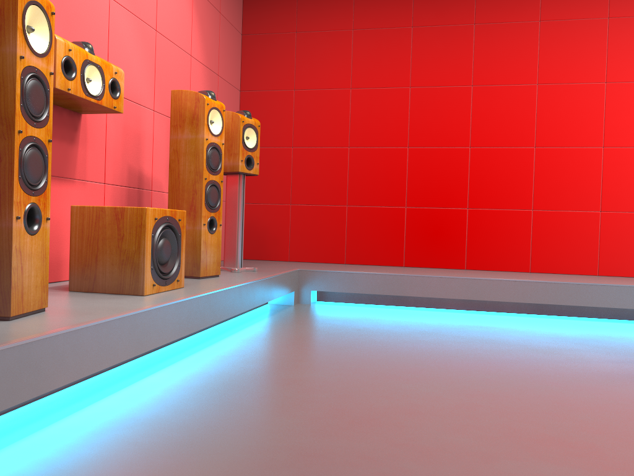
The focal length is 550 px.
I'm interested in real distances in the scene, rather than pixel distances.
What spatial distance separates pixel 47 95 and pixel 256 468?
1305 mm

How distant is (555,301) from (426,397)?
7.08ft

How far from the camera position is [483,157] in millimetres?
4457

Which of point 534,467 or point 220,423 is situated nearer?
point 534,467

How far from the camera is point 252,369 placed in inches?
82.9

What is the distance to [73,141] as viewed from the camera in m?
2.70

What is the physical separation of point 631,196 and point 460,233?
1.31 metres

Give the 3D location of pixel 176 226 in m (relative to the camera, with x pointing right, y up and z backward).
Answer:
(-0.63, 0.05, -2.47)

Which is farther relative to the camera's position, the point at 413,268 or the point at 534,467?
the point at 413,268

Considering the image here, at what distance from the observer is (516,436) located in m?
1.49

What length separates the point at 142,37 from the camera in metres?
3.28

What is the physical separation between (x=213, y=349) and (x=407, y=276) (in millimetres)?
1773

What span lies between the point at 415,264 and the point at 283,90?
6.20 ft

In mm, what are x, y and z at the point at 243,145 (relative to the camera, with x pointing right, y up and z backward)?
(-475, 594, -3524)

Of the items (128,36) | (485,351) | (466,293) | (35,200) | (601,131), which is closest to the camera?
(35,200)

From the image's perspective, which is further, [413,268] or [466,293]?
[413,268]

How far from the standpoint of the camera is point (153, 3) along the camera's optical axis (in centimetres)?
339

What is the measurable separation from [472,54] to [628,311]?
7.50 feet

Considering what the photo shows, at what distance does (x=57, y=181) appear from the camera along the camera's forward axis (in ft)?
8.52

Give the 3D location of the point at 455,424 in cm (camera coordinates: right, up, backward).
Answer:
(40, -53, -157)

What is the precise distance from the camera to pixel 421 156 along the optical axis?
4.56 m

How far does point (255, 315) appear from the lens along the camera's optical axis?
11.2 feet

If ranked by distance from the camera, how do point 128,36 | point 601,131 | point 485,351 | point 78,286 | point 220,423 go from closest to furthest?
point 220,423, point 78,286, point 485,351, point 128,36, point 601,131
